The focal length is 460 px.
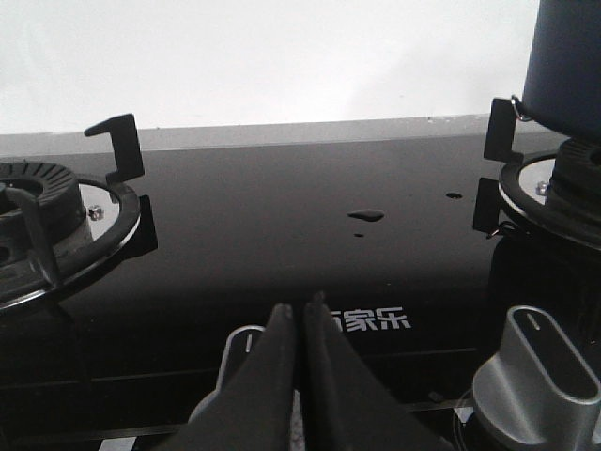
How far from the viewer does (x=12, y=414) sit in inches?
7.12

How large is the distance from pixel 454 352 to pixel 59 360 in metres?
0.17

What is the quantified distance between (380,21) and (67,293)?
422 millimetres

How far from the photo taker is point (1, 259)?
0.865 ft

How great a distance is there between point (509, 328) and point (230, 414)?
129 mm

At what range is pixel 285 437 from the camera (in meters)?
0.06

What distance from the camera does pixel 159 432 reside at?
172 mm

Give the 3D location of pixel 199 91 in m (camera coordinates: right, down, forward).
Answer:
(-0.117, -0.130, 0.530)

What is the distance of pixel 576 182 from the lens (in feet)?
1.01

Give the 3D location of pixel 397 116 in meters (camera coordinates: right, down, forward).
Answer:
(0.118, -0.107, 0.564)

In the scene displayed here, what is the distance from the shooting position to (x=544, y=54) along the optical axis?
0.948 ft

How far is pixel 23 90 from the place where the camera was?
512 mm

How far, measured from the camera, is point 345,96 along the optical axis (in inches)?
21.60

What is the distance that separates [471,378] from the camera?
0.617ft

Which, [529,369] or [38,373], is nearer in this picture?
[529,369]

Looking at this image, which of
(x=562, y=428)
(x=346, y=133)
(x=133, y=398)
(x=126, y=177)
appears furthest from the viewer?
(x=346, y=133)

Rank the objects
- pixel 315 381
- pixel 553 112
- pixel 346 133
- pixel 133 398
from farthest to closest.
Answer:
pixel 346 133
pixel 553 112
pixel 133 398
pixel 315 381

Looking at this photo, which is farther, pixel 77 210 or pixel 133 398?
pixel 77 210

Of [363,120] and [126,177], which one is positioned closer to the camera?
[126,177]

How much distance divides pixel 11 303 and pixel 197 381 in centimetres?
12.1

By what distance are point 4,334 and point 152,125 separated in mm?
356

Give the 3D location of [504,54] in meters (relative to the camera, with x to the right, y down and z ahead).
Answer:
(0.237, -0.175, 0.542)

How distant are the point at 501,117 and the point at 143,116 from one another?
0.38 metres
